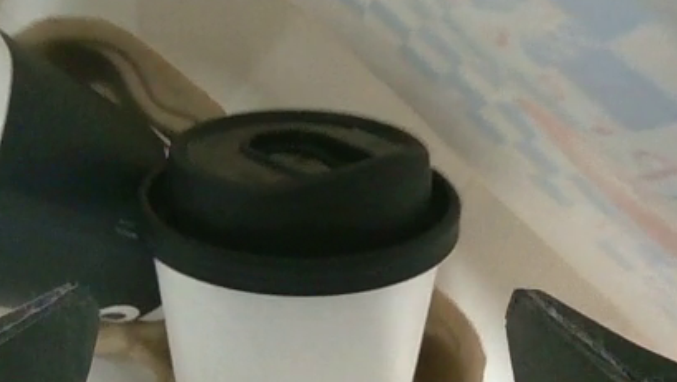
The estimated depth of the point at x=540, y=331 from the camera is 125 millimeters.
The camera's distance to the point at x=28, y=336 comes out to 116 millimeters.
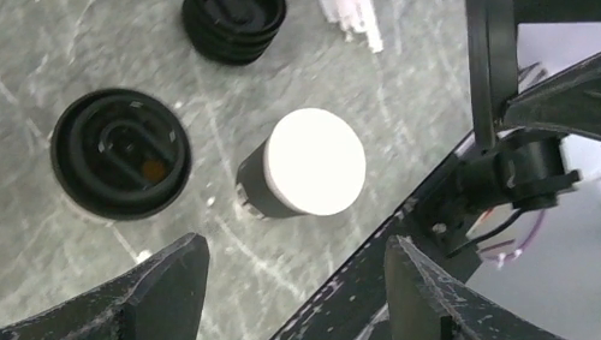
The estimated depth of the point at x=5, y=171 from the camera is 406 millimeters.
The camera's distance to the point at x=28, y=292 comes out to 392 millimeters.
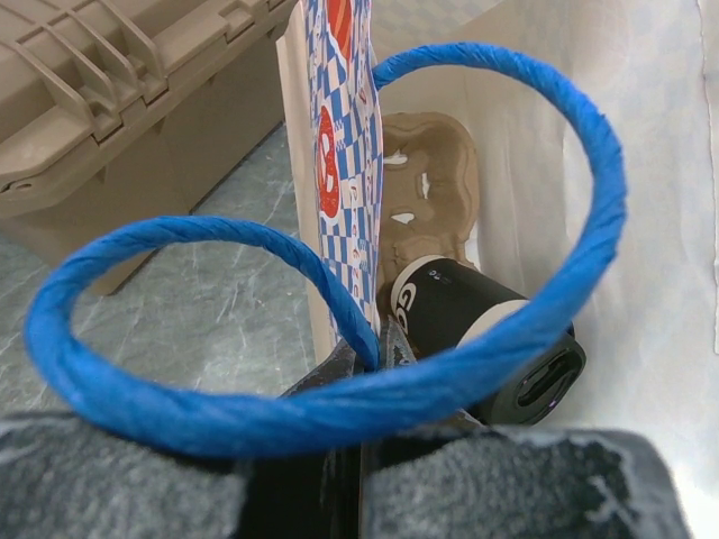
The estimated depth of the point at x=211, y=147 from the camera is 440 millimeters.
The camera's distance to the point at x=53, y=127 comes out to 274 millimeters.
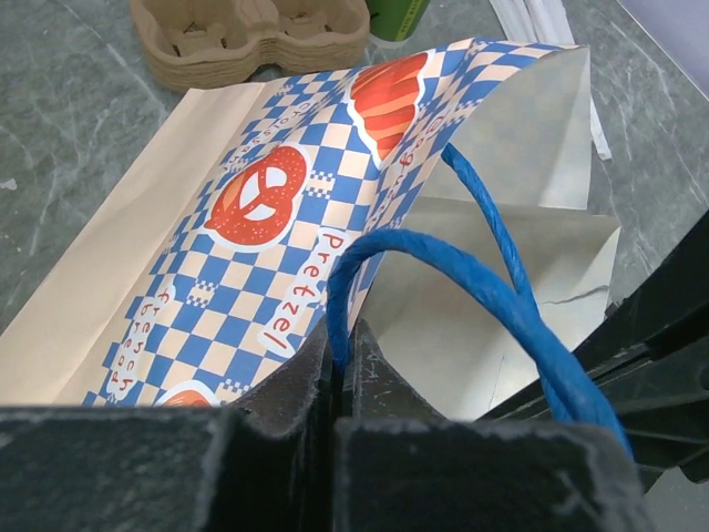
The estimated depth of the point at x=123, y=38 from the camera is 488 millimeters.
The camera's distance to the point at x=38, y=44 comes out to 467 millimeters.
